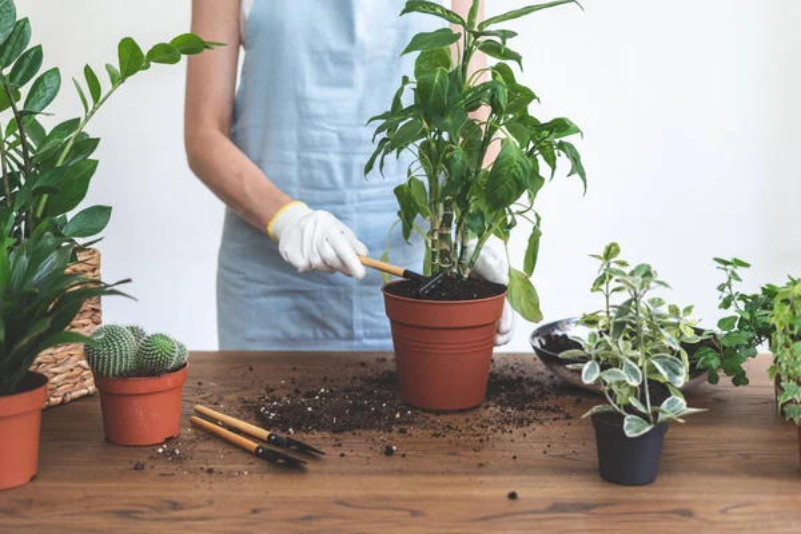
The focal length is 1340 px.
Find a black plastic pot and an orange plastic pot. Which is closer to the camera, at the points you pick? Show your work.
Black plastic pot: pixel (626, 451), depth ≈ 152.1 cm
Orange plastic pot: pixel (443, 349), depth ≈ 175.9 cm
Depths: 152.1 < 175.9
Closer: black plastic pot
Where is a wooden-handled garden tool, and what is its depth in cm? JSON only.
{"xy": [256, 431], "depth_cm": 164.2}
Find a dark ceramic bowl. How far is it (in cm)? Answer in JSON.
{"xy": [562, 342], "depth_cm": 190.0}
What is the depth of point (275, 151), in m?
2.343
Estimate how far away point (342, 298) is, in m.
2.334
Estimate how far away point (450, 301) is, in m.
1.740
